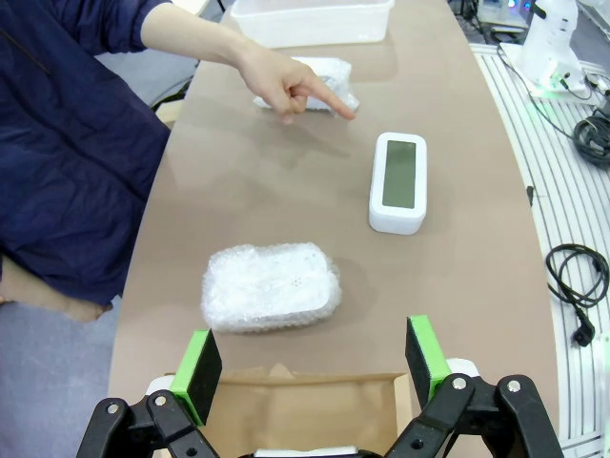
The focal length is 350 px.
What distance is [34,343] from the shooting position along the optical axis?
4.844 ft

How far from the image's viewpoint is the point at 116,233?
55.1 cm

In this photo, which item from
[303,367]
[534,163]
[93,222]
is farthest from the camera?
[534,163]

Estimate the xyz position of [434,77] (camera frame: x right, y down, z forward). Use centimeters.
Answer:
(23.7, -29.4, 57.6)

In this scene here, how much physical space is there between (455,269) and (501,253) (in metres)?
0.074

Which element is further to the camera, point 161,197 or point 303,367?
point 161,197

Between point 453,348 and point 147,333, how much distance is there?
397mm

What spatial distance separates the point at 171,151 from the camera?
571mm

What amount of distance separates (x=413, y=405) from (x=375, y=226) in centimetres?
22.8

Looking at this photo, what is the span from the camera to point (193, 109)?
2.015ft

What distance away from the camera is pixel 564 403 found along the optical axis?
1.356 ft

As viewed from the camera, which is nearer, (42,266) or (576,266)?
(42,266)

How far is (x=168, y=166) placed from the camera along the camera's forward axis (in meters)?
0.556

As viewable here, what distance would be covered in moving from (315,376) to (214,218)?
0.269 metres

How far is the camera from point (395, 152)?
0.451 meters

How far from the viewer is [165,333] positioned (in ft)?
1.399

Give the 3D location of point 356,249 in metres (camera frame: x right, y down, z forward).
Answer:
(0.064, 0.019, 0.445)

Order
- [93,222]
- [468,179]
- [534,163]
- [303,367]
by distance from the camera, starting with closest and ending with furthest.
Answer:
[303,367], [468,179], [93,222], [534,163]

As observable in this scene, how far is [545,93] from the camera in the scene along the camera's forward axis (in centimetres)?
69.0

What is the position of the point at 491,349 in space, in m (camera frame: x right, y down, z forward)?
(0.223, 0.139, 0.365)

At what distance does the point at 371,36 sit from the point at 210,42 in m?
0.373

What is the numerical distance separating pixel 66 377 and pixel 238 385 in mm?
1634

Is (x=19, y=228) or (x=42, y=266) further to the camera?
(x=42, y=266)
